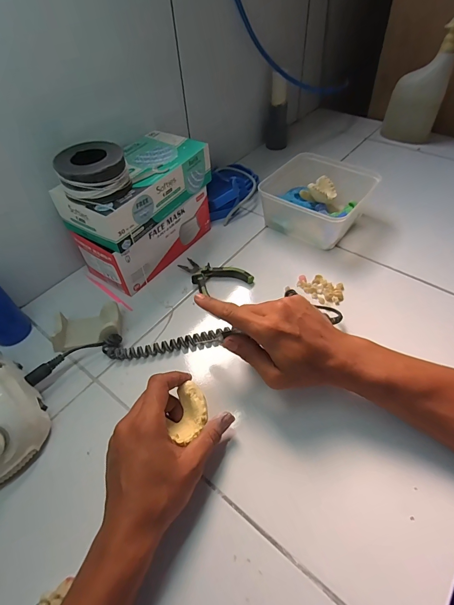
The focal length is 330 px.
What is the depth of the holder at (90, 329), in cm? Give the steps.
Opposite edges: (50, 338), (122, 319)
Real span ≈ 10.2 cm
Span in pixels = √((122 − 50)² + (338 − 319)²) = 74 px
Distance from the camera = focal length × real span / span in pixels = 330 × 10.2 / 74 = 45.5 cm
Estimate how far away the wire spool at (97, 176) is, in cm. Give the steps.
Opposite edges: (55, 172), (129, 172)
Real span ≈ 9.3 cm
Span in pixels = 129 − 55 = 74 px
Distance from the camera = focal length × real span / span in pixels = 330 × 9.3 / 74 = 41.5 cm
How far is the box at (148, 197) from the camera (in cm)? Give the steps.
Opposite edges: (67, 229), (208, 147)
Real span ≈ 23.8 cm
Span in pixels = √((208 − 67)² + (229 − 147)²) = 163 px
Distance from the camera = focal length × real span / span in pixels = 330 × 23.8 / 163 = 48.2 cm
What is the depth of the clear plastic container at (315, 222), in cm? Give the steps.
Opposite edges: (262, 180), (356, 220)
Real span ≈ 18.4 cm
Span in pixels = √((356 − 262)² + (220 − 180)²) = 102 px
Distance from the camera = focal length × real span / span in pixels = 330 × 18.4 / 102 = 59.5 cm
